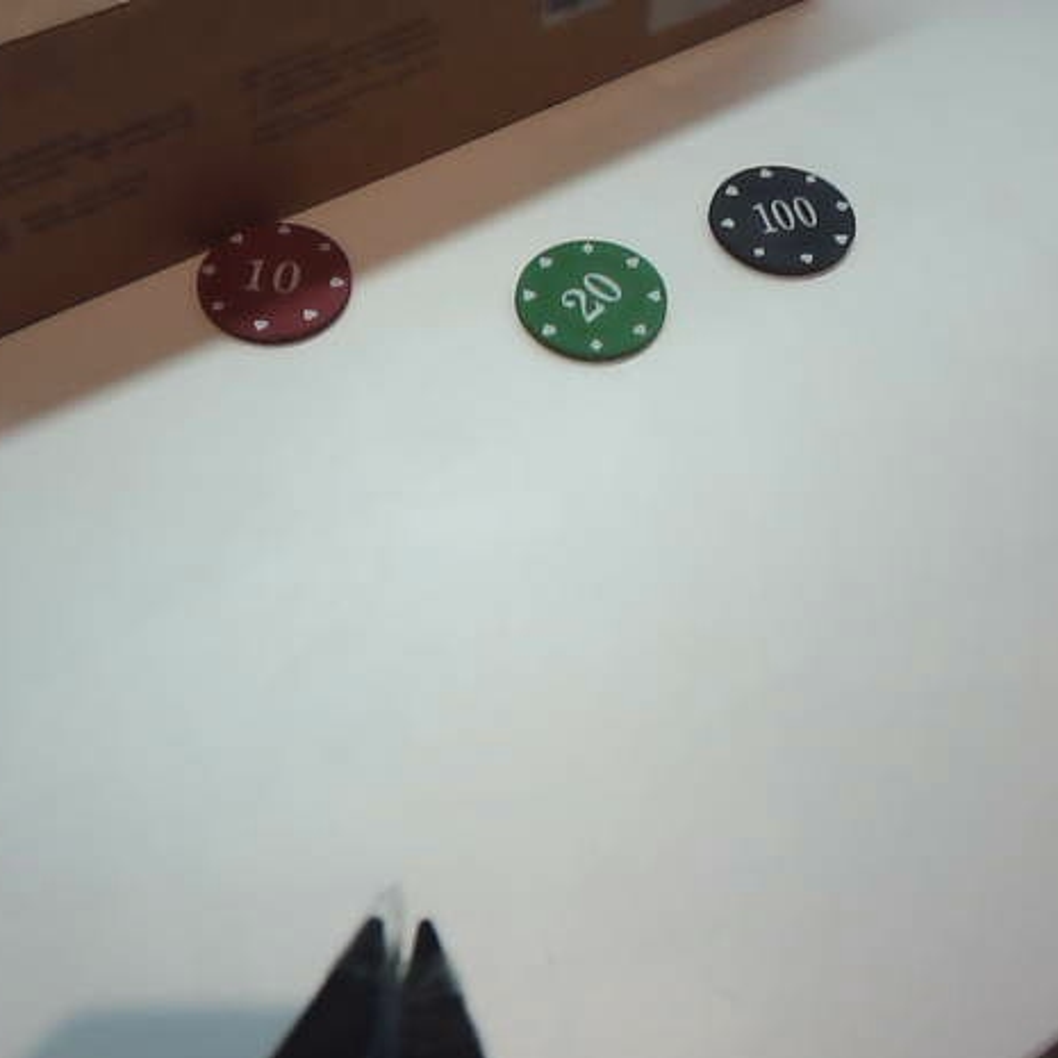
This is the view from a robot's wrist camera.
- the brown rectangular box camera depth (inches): 8.9
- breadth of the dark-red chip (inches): 1.5
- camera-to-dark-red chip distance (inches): 10.2
